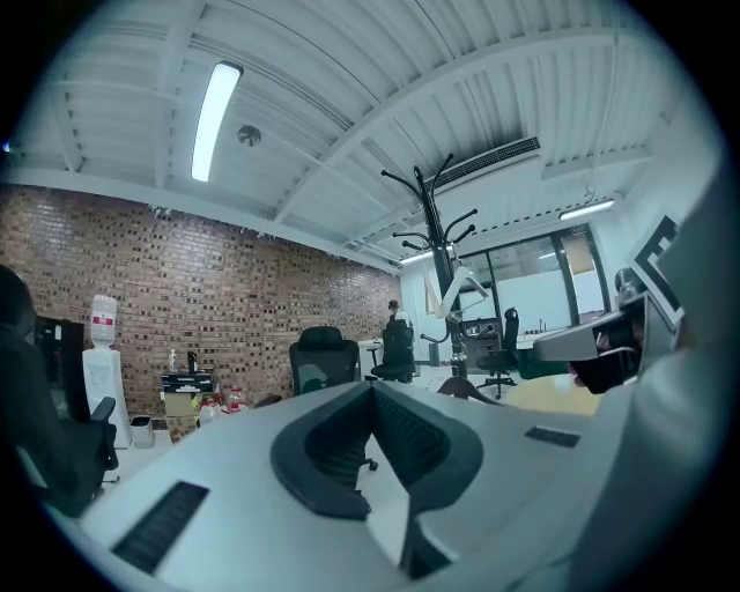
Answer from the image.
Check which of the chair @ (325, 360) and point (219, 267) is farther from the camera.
point (219, 267)

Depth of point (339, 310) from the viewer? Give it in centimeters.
~409.1 centimeters

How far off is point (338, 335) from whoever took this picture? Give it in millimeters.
~1564 millimeters

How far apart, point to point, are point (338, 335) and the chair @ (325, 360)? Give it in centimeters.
~25.2 centimeters

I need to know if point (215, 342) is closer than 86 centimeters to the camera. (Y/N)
N

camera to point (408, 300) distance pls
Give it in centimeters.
~658.6 centimeters

